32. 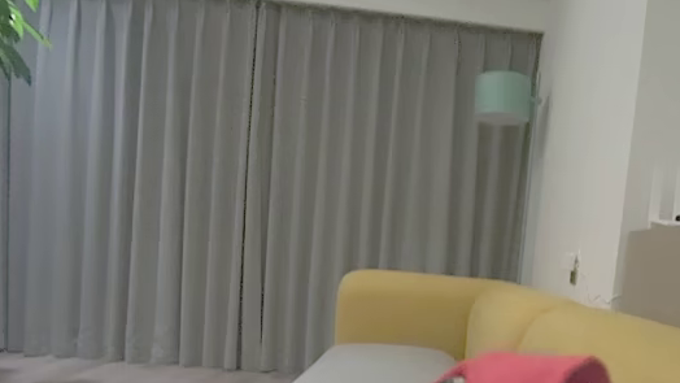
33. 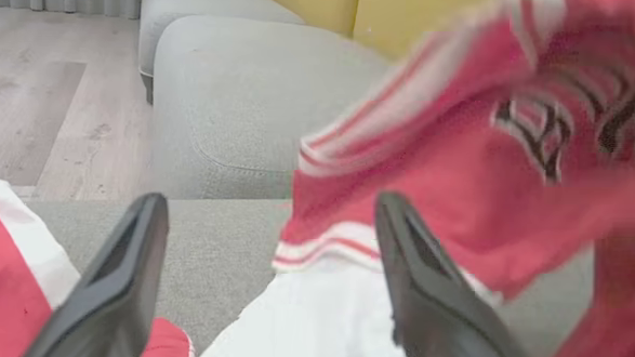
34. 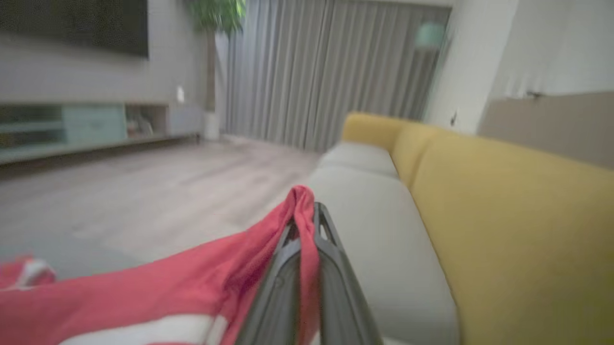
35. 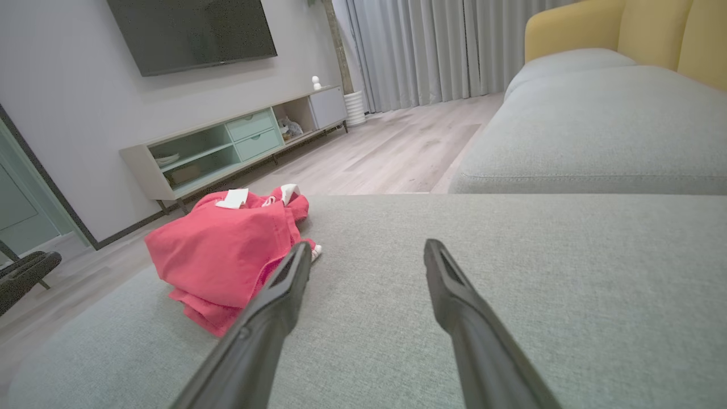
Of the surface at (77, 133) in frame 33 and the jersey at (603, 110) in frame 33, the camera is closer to the jersey at (603, 110) in frame 33.
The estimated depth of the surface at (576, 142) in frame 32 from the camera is 2.45 m.
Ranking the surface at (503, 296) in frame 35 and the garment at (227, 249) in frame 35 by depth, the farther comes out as the garment at (227, 249) in frame 35.
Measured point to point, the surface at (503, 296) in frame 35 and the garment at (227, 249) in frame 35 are 0.23 m apart.
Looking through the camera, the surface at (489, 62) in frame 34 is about 1.43 m away.
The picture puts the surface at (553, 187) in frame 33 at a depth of 0.20 m.
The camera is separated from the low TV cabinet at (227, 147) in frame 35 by 2.05 m.
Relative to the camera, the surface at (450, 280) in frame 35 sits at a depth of 0.08 m.
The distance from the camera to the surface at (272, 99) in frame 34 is 3.56 m.
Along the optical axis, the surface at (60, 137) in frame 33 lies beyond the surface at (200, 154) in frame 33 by 0.76 m.
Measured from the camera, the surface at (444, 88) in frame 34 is 2.33 m away.
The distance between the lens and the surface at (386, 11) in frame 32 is 3.73 m.
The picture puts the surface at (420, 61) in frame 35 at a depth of 3.29 m.
